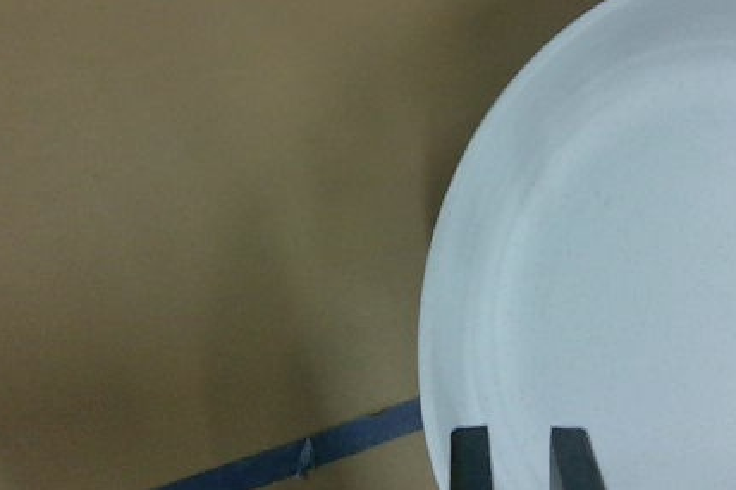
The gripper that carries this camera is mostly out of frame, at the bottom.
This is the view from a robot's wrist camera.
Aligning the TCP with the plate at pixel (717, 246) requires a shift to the right.
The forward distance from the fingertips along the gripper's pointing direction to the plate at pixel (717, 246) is 87 mm.
